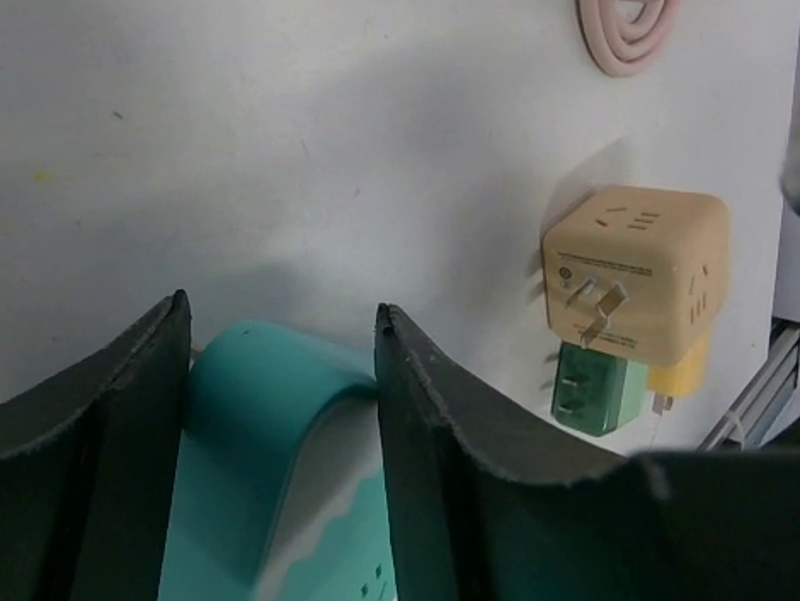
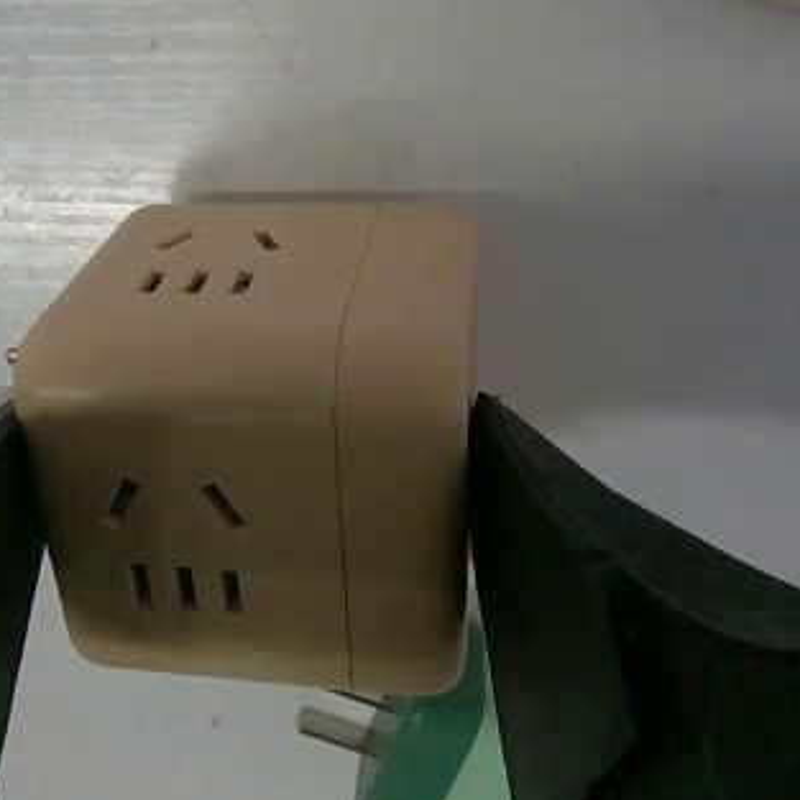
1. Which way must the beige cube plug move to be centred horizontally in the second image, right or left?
right
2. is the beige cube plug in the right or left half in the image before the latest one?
right
